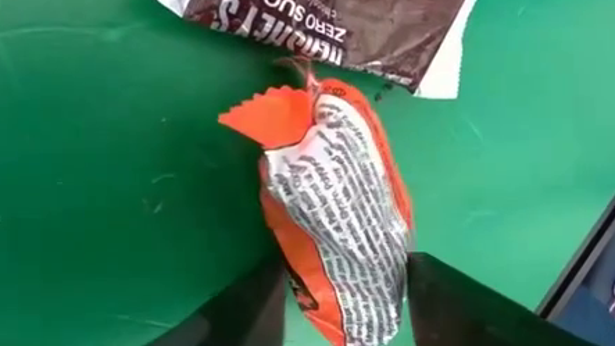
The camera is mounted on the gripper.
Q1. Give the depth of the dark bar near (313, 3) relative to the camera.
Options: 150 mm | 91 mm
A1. 91 mm

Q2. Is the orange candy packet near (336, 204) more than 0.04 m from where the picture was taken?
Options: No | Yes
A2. Yes

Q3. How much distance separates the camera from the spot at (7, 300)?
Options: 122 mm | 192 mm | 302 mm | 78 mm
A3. 78 mm

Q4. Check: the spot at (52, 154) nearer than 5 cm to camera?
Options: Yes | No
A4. No

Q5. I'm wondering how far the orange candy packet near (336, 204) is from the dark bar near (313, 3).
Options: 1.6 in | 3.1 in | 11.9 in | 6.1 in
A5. 1.6 in

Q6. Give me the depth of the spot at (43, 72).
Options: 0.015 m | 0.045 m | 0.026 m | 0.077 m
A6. 0.077 m

